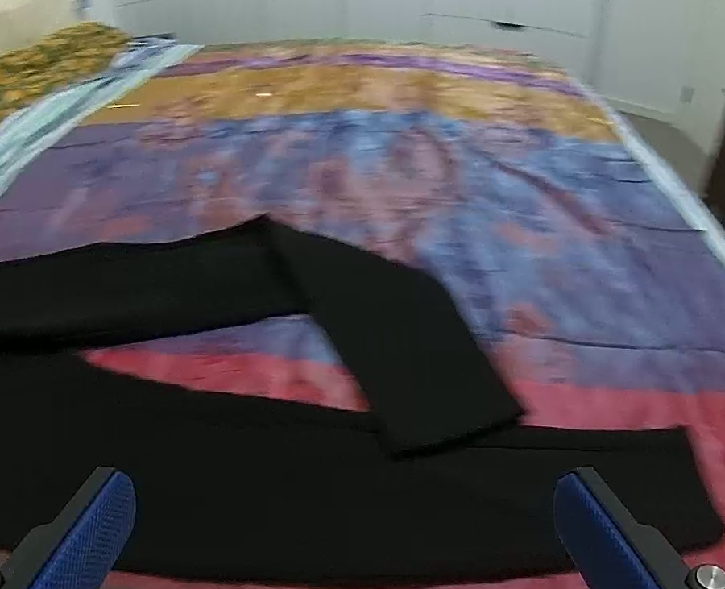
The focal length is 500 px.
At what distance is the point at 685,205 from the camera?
2.412 feet

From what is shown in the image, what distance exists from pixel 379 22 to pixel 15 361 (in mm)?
2228

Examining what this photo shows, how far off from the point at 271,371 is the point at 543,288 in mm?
323

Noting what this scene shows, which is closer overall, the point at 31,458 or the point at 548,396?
the point at 31,458

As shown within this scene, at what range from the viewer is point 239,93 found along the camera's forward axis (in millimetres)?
1127

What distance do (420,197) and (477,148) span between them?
21.5 centimetres

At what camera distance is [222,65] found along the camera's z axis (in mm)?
1340

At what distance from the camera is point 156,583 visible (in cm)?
28.0

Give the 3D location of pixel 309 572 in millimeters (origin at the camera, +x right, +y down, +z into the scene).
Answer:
(-34, 182, 288)

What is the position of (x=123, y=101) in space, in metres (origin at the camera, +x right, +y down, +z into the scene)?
(-0.613, -0.513, 1.118)

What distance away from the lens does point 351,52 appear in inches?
55.53

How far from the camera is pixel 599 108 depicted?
45.34 inches

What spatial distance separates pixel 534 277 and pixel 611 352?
136 millimetres

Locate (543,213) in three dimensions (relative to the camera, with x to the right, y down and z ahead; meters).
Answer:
(0.262, -0.120, 0.682)

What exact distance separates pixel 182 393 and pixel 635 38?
301.4 cm

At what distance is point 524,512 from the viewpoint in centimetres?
33.1

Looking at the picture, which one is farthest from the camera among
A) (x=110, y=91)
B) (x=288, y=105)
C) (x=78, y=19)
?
(x=78, y=19)

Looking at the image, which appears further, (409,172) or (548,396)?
(409,172)

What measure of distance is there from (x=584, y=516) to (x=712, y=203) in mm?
2204

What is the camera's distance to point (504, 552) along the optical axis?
0.301 metres

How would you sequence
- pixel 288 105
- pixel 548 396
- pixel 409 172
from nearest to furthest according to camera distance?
pixel 548 396, pixel 409 172, pixel 288 105

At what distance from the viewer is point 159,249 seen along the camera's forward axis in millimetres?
609
